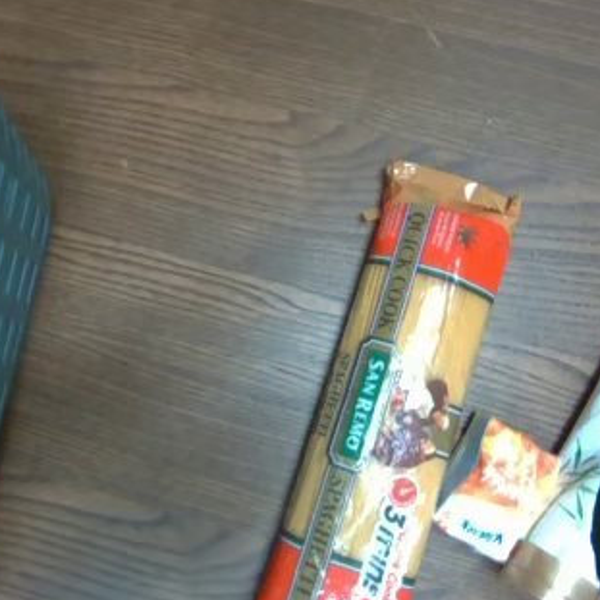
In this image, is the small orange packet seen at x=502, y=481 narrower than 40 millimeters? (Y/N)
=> N
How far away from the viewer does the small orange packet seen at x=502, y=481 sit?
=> ~37.1 centimeters
